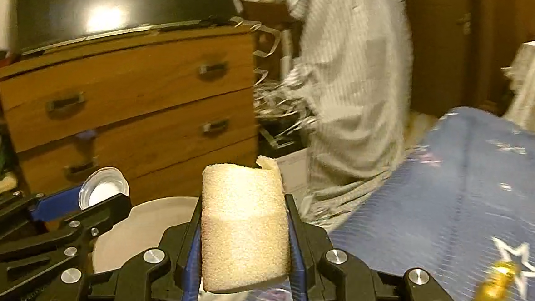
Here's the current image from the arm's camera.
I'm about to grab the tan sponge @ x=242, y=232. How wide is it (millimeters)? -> 31
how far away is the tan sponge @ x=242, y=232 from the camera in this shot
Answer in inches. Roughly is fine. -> 4
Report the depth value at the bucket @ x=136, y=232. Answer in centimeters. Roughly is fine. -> 43
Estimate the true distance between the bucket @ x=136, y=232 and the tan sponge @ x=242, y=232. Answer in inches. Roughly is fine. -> 16
